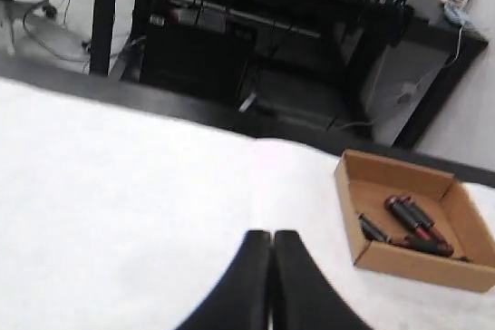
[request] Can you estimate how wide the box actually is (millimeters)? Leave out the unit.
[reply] 170
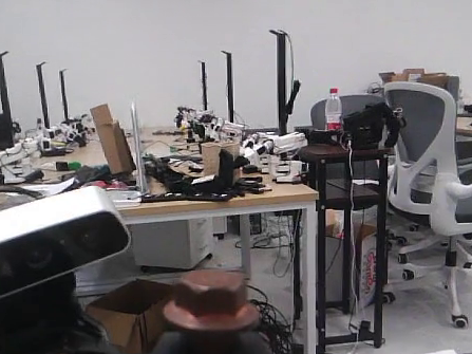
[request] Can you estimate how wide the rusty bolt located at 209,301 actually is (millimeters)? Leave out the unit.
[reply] 17
